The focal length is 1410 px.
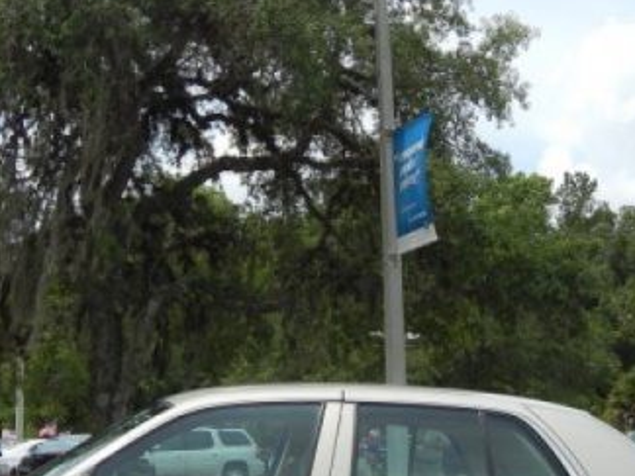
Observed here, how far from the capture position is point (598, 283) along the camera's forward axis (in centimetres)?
2312

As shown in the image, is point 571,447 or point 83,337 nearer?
point 571,447

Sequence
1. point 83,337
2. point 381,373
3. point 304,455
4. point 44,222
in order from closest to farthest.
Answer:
1. point 304,455
2. point 44,222
3. point 83,337
4. point 381,373

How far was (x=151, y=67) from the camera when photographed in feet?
61.9

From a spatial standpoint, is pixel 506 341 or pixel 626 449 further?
pixel 506 341

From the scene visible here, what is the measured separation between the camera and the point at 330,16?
17.7 m

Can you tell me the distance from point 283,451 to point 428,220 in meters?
7.29

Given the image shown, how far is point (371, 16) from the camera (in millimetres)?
19002

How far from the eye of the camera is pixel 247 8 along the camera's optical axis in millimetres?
17058

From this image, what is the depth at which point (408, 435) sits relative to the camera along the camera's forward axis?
558 cm

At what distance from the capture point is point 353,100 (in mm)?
19971

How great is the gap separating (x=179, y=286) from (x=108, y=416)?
242cm

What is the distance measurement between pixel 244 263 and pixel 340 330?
6.45 feet

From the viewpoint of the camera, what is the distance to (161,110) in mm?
20410

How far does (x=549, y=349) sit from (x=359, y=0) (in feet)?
42.3

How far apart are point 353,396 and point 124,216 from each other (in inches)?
580

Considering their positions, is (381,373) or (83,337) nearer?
(83,337)

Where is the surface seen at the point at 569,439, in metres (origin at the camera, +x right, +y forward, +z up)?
(0.99, 5.61, -0.79)

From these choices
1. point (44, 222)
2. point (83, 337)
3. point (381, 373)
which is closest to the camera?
point (44, 222)

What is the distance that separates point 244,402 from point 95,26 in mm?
11949

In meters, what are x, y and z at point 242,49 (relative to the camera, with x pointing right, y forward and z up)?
(-0.95, 17.73, 2.35)

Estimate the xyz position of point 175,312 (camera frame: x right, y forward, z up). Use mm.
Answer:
(-2265, 22441, -1185)

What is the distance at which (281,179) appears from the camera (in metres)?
21.2
